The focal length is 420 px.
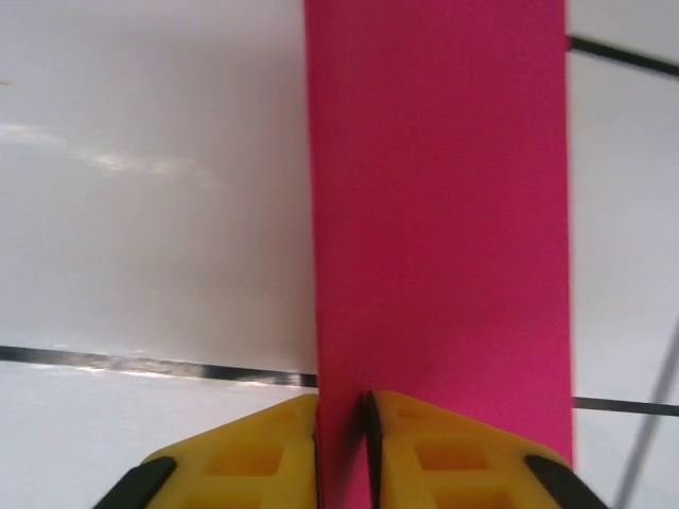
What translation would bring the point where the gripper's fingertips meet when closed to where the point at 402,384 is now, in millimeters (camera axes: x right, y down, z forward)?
(15, 0, 21)

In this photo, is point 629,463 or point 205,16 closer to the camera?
point 205,16

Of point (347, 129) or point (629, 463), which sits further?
point (629, 463)

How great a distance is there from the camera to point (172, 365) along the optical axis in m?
0.110

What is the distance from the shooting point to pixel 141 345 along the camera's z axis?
10.7 centimetres

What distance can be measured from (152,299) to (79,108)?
4.7cm

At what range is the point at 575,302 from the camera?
0.409 feet

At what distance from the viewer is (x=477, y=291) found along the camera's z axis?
0.115m

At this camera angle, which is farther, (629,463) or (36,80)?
(629,463)

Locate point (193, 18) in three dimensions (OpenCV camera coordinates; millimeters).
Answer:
(-32, -53, 92)

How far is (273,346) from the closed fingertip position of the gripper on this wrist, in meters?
0.030

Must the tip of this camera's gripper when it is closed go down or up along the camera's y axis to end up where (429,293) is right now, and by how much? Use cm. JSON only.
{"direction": "up", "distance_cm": 2.5}

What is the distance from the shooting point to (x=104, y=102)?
0.093m

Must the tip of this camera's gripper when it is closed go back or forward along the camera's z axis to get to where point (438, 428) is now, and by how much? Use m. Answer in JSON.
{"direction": "back", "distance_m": 0.022}

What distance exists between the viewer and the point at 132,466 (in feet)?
0.376

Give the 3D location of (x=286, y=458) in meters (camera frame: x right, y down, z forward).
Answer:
(-0.008, 0.030, 0.064)

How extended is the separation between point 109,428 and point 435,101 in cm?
12.0

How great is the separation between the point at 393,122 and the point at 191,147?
0.159ft

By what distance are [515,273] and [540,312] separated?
0.015 m

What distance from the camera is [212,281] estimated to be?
10.6cm

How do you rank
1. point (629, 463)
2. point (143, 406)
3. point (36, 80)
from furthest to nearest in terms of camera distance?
1. point (629, 463)
2. point (143, 406)
3. point (36, 80)

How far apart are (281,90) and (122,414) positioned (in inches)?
3.67

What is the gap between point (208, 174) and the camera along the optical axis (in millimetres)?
100

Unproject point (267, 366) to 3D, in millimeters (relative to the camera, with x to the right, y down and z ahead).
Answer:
(-19, 29, 114)

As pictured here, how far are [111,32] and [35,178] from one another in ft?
0.122

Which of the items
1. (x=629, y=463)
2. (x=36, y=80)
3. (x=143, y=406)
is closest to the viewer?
(x=36, y=80)

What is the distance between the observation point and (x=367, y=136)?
10.1 cm
